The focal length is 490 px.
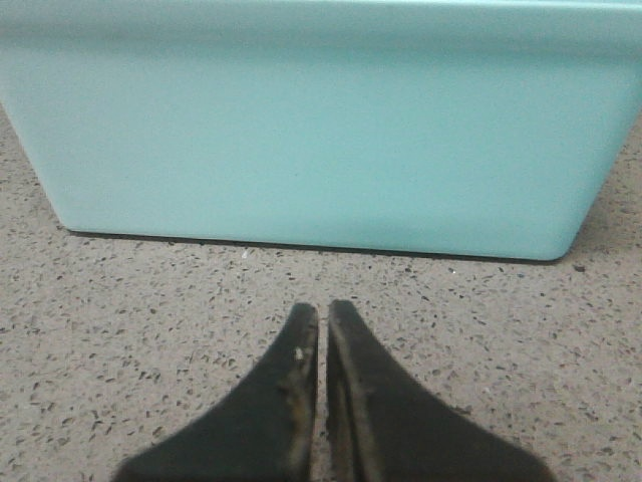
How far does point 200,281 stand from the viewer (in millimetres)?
197

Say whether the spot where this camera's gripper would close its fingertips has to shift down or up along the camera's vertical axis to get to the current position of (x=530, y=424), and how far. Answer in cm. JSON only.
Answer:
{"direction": "down", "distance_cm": 2.8}

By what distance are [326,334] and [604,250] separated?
0.17 metres

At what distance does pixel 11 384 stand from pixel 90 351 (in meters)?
0.02

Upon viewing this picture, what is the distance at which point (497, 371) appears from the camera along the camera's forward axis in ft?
0.54

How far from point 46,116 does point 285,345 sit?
0.461ft

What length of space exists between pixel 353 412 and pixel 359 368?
0.044ft

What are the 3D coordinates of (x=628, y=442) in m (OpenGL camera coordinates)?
(0.090, -0.065, -0.146)

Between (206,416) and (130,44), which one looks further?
(130,44)

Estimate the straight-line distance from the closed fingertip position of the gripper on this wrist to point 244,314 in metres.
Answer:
0.07

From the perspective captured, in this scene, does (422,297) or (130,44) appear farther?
(422,297)

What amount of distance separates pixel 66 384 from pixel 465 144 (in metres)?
0.15

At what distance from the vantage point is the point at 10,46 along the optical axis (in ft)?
0.53

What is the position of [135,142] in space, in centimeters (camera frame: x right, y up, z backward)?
(-6.8, 2.9, -18.2)

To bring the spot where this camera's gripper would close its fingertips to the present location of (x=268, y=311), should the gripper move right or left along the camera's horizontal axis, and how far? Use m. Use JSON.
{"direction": "left", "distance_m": 0.020}

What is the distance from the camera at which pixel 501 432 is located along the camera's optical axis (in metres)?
0.15

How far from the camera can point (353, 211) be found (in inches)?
7.65

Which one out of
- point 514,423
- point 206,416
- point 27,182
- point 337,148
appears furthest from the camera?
point 27,182

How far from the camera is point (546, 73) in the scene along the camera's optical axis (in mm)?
153

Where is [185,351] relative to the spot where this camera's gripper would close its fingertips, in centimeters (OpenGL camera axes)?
(-4.6, -1.2, -5.4)

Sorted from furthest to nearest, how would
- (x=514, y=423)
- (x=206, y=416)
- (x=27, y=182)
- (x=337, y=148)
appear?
(x=27, y=182)
(x=337, y=148)
(x=514, y=423)
(x=206, y=416)

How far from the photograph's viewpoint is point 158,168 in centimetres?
18.9

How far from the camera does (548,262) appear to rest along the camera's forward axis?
20.9cm

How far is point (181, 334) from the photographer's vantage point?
0.18m

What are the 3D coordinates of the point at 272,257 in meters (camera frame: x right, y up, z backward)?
(-0.021, -0.015, -0.209)

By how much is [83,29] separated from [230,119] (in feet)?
0.17

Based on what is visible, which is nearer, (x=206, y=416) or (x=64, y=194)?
(x=206, y=416)
